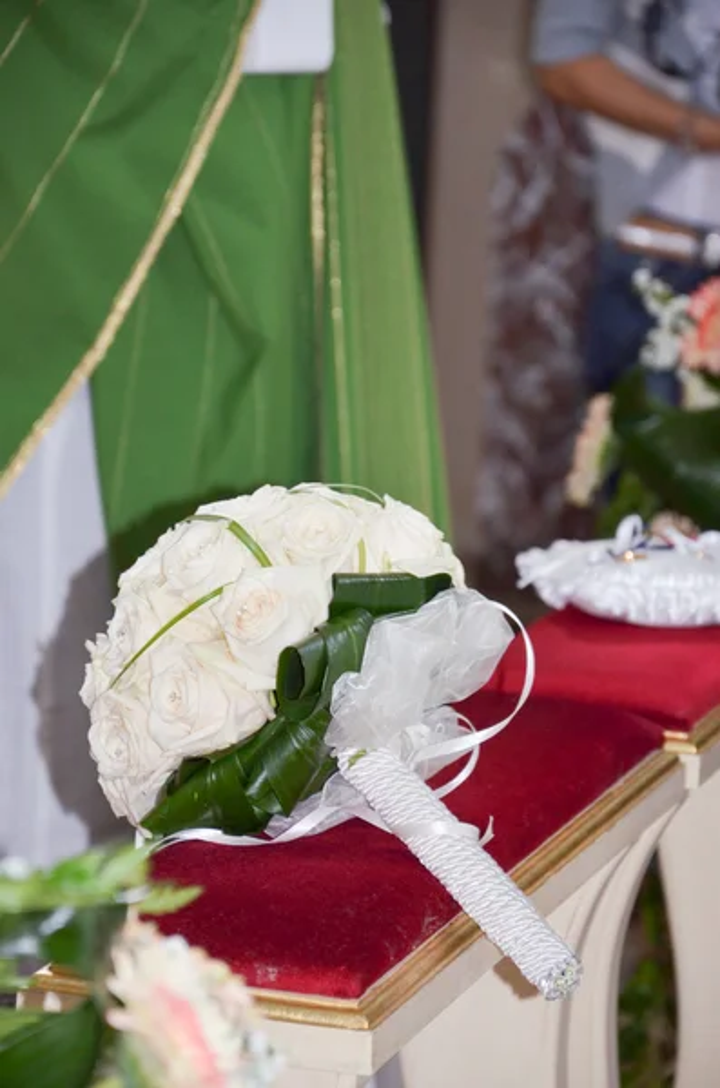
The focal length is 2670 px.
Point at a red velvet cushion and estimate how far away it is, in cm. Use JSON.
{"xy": [374, 874], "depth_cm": 137.5}
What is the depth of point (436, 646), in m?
1.457
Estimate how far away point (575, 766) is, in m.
1.596
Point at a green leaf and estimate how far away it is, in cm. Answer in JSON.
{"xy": [296, 720], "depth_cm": 141.9}
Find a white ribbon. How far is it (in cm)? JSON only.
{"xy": [421, 757], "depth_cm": 147.6}
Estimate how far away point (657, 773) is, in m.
1.698
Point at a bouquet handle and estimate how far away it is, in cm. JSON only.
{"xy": [463, 869], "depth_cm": 136.5}
